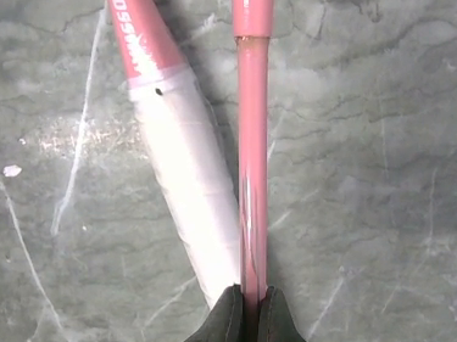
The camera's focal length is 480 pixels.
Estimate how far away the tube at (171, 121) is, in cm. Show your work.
True size ≈ 2.5 cm
Edges: (140, 132), (207, 109)
Size in pixels = sqrt((207 - 140)^2 + (132 - 109)^2) = 71 px
Distance from the camera = focal length * true size / size in pixels = 480 * 2.5 / 71 = 16.9 cm
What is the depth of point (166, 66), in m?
0.160
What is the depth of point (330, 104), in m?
0.182
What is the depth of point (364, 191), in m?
0.196
